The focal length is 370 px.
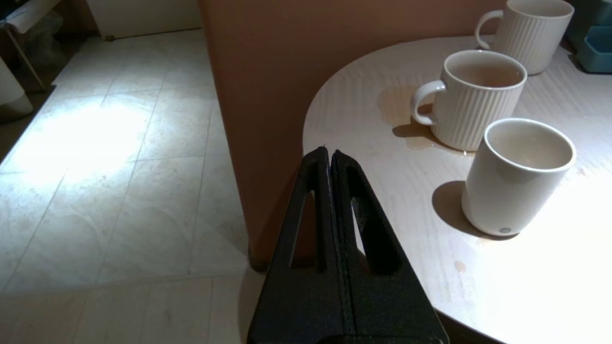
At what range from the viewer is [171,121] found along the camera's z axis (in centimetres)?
181.3

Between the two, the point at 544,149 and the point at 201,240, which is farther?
the point at 201,240

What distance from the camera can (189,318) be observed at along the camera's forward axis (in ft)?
3.665

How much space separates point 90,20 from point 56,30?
33.0cm

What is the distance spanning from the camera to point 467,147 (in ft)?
1.596

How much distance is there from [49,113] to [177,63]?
28.98 inches

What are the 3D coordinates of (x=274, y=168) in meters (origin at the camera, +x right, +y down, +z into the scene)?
(-0.082, -0.008, 0.955)

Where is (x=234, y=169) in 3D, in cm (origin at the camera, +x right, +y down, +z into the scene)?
(-18.5, -0.5, 94.9)

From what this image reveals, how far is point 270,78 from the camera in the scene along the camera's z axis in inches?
30.38

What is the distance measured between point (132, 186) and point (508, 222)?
1457mm

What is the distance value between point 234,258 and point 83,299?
497 millimetres

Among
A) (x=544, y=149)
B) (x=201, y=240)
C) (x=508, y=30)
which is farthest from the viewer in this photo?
(x=201, y=240)

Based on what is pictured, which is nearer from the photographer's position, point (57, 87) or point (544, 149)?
point (544, 149)

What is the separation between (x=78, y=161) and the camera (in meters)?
1.623

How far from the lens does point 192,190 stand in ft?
4.889

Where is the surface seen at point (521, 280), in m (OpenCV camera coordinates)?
(0.205, 0.103, 0.353)

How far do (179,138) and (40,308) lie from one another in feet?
2.839

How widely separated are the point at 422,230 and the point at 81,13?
2799 millimetres

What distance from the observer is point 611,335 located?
1.024ft

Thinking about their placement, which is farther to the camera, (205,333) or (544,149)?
(205,333)

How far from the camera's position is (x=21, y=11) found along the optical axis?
1.854m

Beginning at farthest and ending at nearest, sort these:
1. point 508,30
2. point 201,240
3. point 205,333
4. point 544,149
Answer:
point 201,240
point 205,333
point 508,30
point 544,149

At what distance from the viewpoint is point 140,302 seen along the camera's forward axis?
115.4cm
